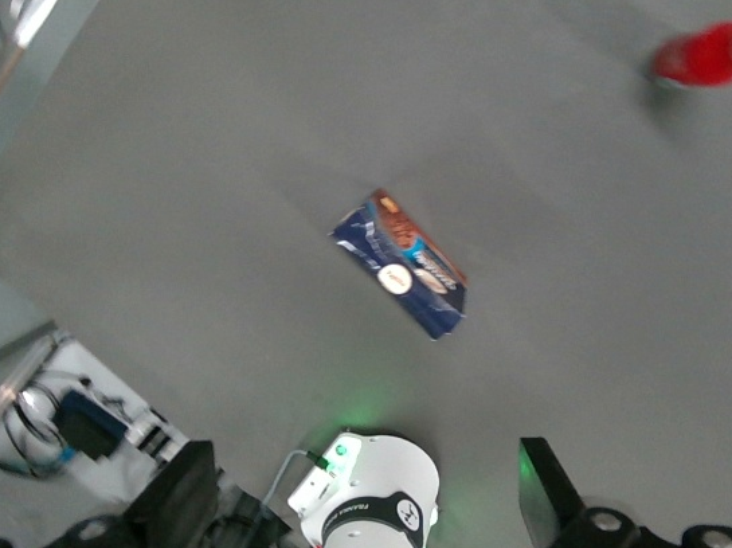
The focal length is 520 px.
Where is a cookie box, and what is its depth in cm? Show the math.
Position in the image: (400, 262)
Endpoints: (354, 211), (461, 318)
Span in pixels = √((461 − 354)² + (318 − 211)²) = 151 px
Real span ≈ 14.0 cm
Depth = focal length × real span ÷ span in pixels = 520 × 14.0 ÷ 151 = 48.2 cm
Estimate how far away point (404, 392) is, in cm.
64.4
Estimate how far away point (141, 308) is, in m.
0.657
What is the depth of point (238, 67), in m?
0.550
